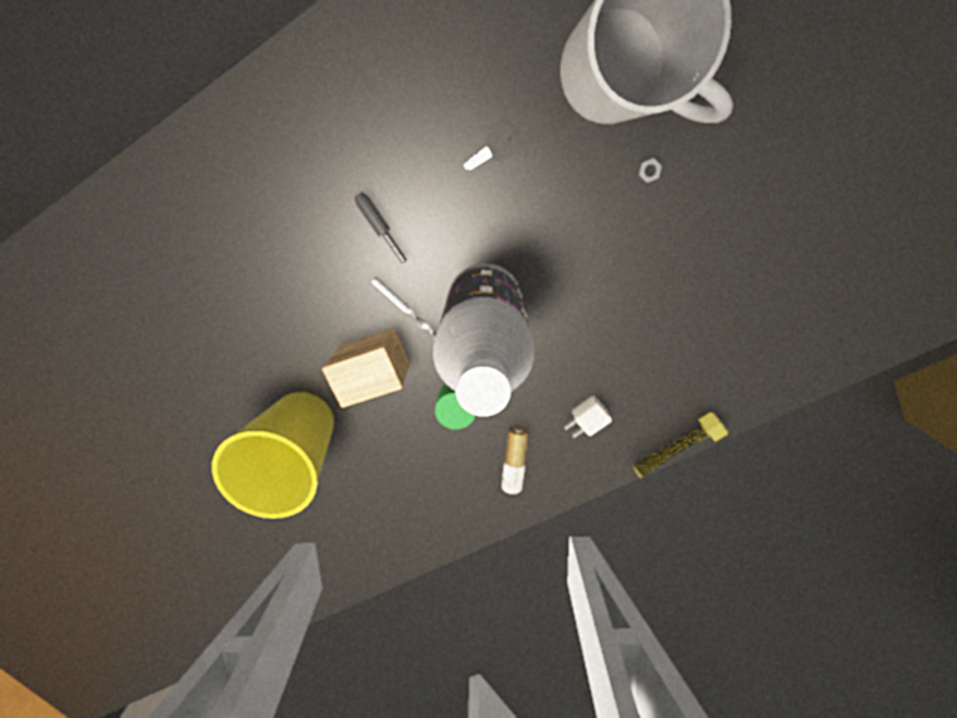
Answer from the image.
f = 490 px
* **closer to TCP (the bottle at (483, 338)/the key at (497, 145)):** The bottle
* **range to the plug at (377, 223) from gripper tips:** 36.0 centimeters
* **in-plane offset from the gripper's centerline to the mug at (648, 59):** Right 13.7 centimeters, then up 17.1 centimeters
* **lateral and vertical end effector move to the nut at (655, 169):** Right 15.3 centimeters, then up 9.2 centimeters
* **the block at (367, 367) left-right relation to gripper:** Left
* **the drill bit at (401, 305) left/right of gripper:** Left
* **the cylinder at (452, 409) offset from the gripper tips along pointing direction:** 34.1 centimeters
